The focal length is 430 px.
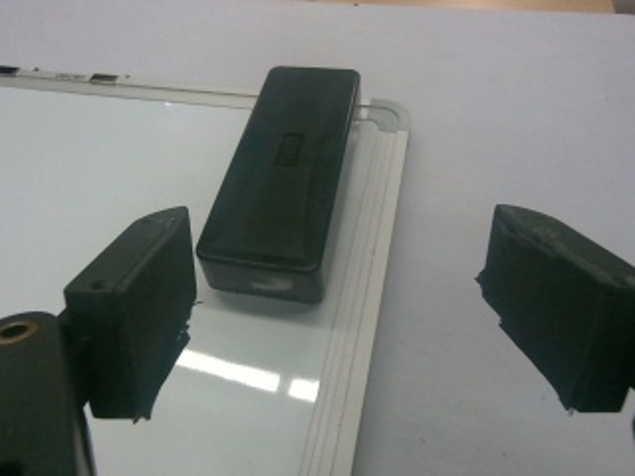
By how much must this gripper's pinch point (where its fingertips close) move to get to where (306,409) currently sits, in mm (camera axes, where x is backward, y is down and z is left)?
(-49, 58, 11)

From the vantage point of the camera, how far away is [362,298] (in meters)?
0.183

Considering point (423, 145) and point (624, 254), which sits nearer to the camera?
point (624, 254)

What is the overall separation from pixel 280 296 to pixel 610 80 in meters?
0.253

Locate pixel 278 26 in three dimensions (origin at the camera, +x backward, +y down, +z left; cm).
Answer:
(-33.1, -16.3, 3.0)

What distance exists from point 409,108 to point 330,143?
0.092m

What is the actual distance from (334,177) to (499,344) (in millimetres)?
96

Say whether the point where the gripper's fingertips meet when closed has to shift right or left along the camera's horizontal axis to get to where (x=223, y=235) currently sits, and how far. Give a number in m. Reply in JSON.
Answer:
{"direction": "left", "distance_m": 0.044}

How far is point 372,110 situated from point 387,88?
1.48 inches

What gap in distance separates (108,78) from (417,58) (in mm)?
208

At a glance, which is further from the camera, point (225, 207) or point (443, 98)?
point (443, 98)

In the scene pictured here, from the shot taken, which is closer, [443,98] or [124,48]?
[443,98]

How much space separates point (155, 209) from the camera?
22.1cm

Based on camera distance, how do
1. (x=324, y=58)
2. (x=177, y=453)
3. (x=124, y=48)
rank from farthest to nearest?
(x=124, y=48) > (x=324, y=58) > (x=177, y=453)

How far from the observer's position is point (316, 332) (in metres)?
0.178

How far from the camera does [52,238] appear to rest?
8.42 inches

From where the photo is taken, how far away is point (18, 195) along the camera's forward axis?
232mm

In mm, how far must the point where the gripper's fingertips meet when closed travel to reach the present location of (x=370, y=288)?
75

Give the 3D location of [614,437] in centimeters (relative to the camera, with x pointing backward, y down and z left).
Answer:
(-15.4, 7.1, -10.5)

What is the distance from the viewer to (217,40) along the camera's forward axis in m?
0.324

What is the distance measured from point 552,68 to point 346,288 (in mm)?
214

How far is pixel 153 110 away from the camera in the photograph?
266 mm

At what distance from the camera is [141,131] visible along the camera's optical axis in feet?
0.839

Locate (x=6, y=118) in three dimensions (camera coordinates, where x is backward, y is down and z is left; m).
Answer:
(-0.271, -0.077, 0.200)

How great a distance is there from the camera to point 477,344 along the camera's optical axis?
0.177m

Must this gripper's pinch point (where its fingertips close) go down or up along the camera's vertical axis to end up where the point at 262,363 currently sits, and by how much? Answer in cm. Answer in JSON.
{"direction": "down", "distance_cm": 4.4}

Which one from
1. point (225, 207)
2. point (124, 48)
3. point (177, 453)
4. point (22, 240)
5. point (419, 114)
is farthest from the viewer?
point (124, 48)
